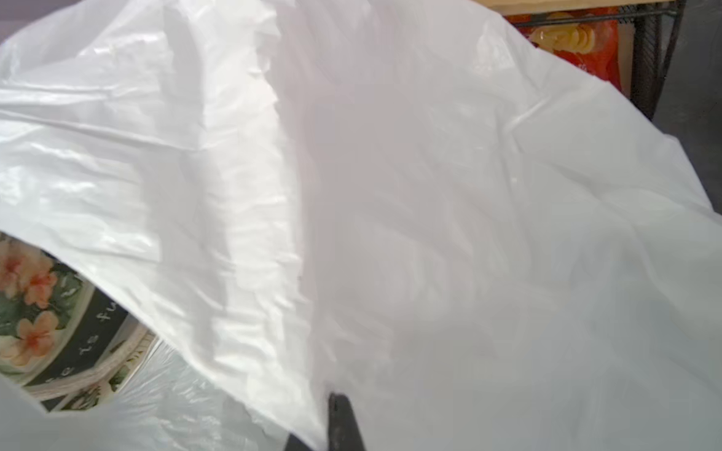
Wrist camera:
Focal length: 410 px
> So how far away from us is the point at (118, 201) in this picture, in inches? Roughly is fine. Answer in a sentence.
The point at (118, 201) sits 4 inches from the camera.
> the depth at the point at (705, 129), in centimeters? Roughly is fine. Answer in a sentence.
Along the camera's viewing axis, the point at (705, 129) is 37 centimeters out.
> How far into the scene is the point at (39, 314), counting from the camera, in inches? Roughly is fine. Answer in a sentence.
The distance from the camera to the point at (39, 314) is 12 inches.
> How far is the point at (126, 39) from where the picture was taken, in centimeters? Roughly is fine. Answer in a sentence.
In camera coordinates, the point at (126, 39) has a depth of 12 centimeters.
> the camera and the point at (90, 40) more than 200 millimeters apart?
No
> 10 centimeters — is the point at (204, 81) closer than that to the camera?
No
